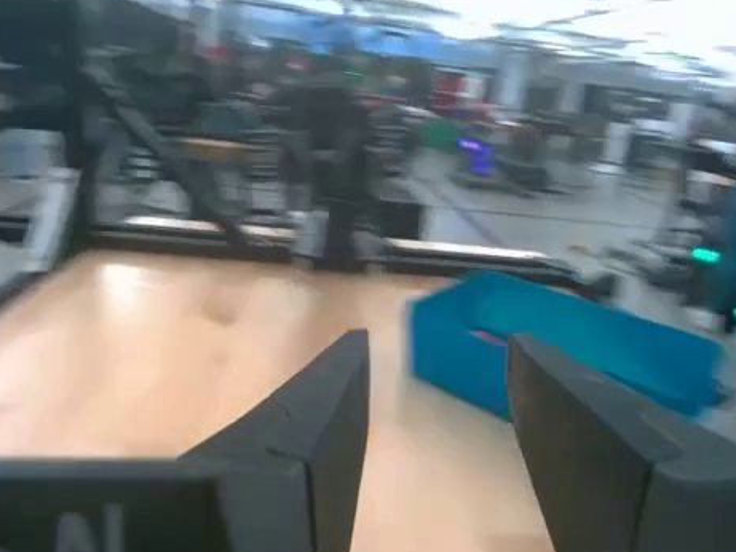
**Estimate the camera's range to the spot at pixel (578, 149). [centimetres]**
420.7

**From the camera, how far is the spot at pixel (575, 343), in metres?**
0.564

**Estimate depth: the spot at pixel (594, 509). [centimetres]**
6.8

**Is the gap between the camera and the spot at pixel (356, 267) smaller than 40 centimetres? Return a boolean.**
false

